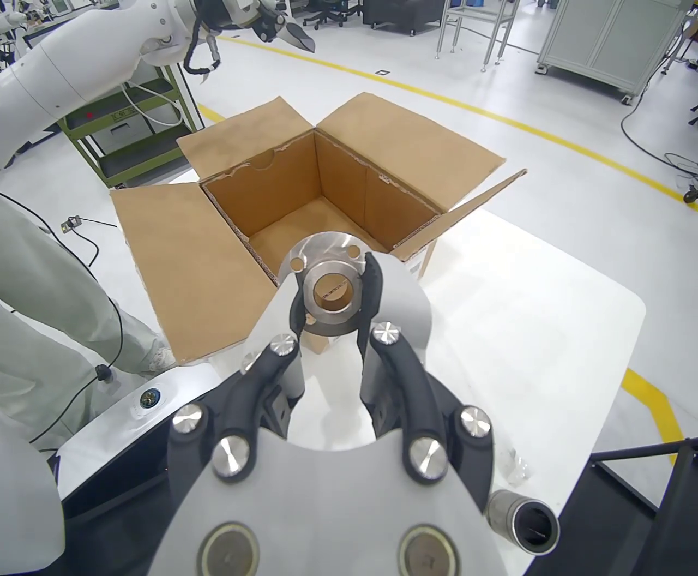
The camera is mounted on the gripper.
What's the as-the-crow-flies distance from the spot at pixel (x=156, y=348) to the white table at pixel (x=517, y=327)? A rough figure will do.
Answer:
Between the spot at pixel (x=156, y=348) and the white table at pixel (x=517, y=327), the distance is 1193 millimeters.
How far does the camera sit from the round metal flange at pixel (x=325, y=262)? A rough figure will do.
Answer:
The range from the camera to the round metal flange at pixel (x=325, y=262) is 128 millimeters.
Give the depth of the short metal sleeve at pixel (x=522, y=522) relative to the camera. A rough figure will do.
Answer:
The short metal sleeve at pixel (x=522, y=522) has a depth from the camera of 247 millimeters.
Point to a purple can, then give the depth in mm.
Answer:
I can't find the purple can in this picture.
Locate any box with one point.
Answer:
(x=328, y=210)
